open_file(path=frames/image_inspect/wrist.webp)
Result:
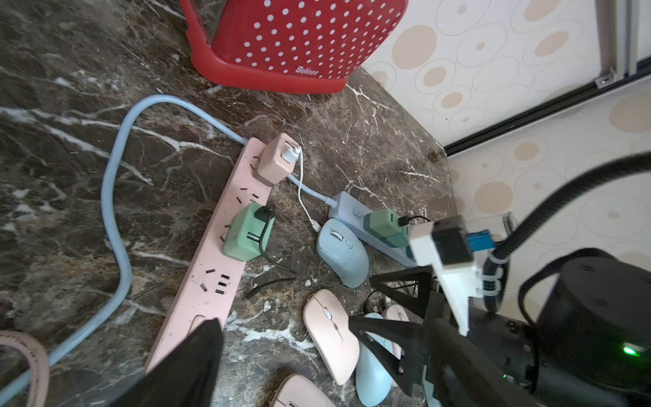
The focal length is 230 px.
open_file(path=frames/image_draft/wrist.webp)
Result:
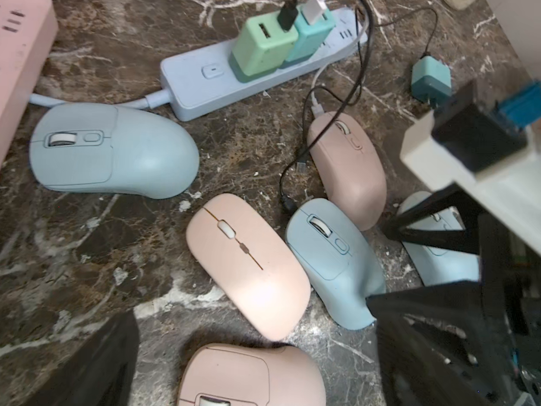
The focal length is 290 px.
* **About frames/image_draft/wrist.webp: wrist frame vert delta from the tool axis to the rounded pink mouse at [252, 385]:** Down by 11.0 centimetres.
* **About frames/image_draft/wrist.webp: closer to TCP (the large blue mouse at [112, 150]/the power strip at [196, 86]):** The large blue mouse.
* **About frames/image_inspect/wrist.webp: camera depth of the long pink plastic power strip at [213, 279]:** 20.5 centimetres.
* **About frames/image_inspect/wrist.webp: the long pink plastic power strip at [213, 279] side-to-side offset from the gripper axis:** Left by 9.7 centimetres.
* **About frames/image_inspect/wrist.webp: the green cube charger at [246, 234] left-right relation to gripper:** Left.
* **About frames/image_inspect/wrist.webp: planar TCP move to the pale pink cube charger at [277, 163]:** Left by 4.6 centimetres, up by 1.8 centimetres.
